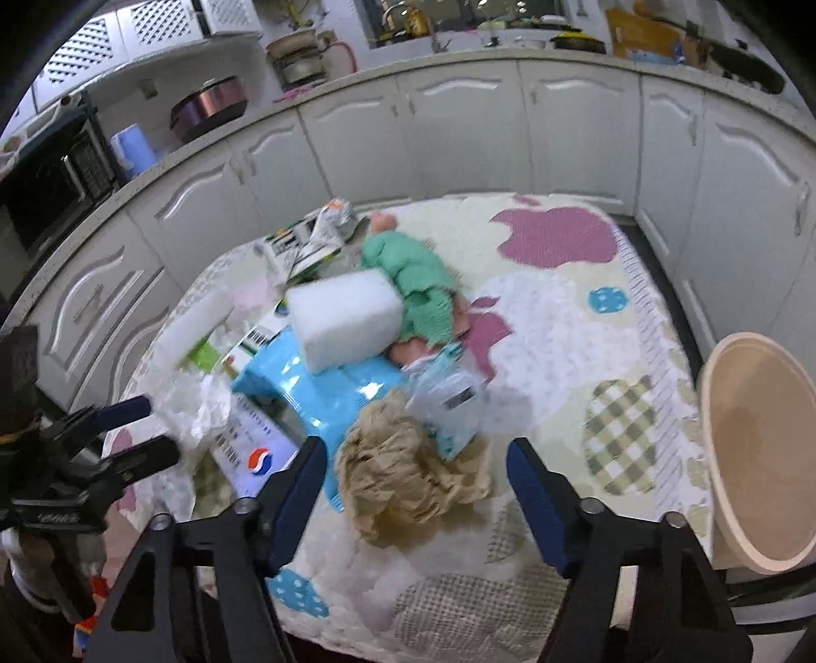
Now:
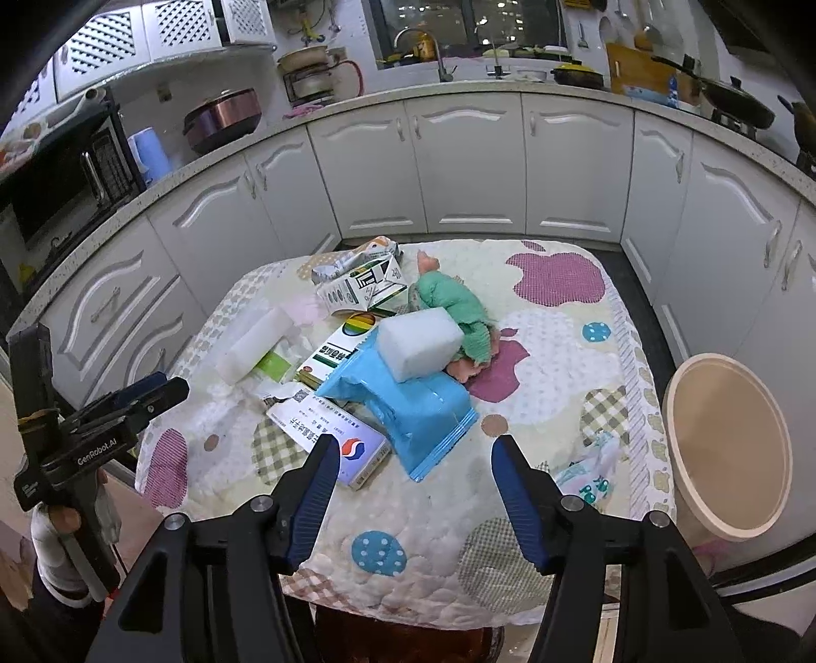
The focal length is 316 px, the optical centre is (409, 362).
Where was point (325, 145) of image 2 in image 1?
[316, 126]
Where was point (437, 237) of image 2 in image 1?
hidden
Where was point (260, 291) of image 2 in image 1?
[224, 276]
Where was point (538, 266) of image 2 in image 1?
[531, 222]
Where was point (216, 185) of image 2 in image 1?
[199, 174]
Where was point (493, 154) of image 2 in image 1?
[493, 124]
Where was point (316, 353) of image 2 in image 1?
[243, 340]
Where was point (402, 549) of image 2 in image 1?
[318, 595]
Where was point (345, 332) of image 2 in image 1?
[277, 312]
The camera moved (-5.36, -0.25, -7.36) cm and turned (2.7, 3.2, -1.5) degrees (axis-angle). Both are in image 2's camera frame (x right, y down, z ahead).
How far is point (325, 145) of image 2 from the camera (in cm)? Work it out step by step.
Match in image 1: (316, 126)
Lens distortion: too large to triangulate
Estimated depth: about 112.0 cm
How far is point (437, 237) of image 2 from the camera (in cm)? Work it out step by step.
Match in image 1: hidden, so can't triangulate
Estimated depth: about 141.2 cm
